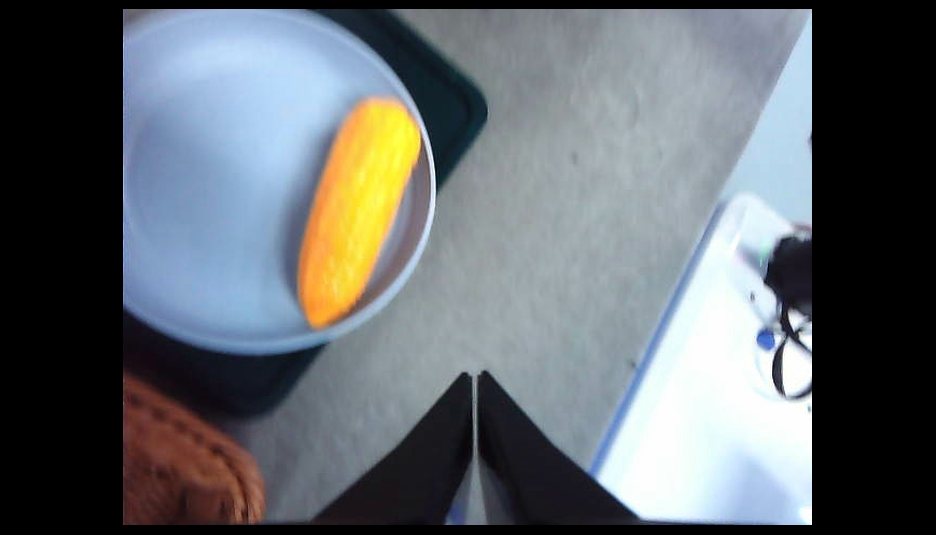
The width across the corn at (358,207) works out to 4.8cm.
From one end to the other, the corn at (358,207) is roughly 14.5cm.
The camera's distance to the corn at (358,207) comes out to 27.5cm.
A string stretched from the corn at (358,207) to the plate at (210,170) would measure 10.5cm.
